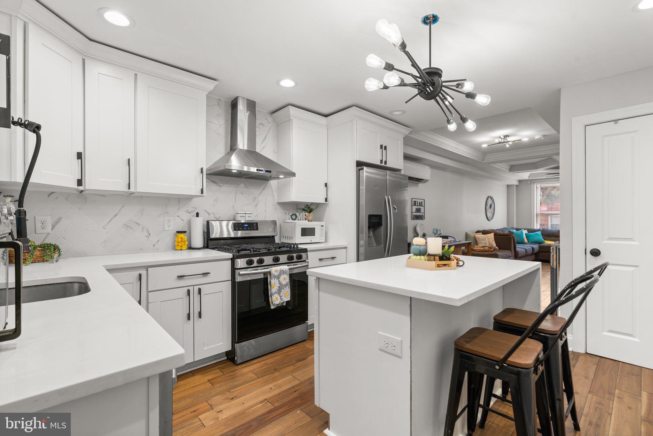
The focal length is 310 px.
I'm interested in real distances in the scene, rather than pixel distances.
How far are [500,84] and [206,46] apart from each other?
2578 millimetres

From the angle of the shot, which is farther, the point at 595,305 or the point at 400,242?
the point at 400,242

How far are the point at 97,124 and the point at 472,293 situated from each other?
2.64m

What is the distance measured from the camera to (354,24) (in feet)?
6.75

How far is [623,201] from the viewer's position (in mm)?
2643

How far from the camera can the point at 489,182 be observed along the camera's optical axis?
357 inches

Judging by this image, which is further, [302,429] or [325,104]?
[325,104]

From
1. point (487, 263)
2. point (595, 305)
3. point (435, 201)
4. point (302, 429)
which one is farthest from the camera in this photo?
point (435, 201)

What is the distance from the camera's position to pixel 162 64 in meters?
2.51

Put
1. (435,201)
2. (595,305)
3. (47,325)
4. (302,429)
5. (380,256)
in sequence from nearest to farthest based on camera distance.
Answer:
(47,325), (302,429), (595,305), (380,256), (435,201)

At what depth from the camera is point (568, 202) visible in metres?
2.91

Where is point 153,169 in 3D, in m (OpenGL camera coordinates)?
(-1.40, 0.40, -2.53)

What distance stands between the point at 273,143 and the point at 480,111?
7.91 ft

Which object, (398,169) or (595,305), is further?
(398,169)

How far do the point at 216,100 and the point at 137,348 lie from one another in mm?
3020

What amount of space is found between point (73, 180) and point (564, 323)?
312cm

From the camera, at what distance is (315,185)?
3689mm

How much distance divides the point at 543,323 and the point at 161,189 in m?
2.78

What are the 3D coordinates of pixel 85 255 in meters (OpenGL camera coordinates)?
(-1.91, -0.29, -2.48)

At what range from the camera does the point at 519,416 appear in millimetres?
1229

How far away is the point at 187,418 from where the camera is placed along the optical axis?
186cm

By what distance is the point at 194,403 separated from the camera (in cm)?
201

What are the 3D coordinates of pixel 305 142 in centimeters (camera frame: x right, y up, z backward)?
(-24, 87, -360)
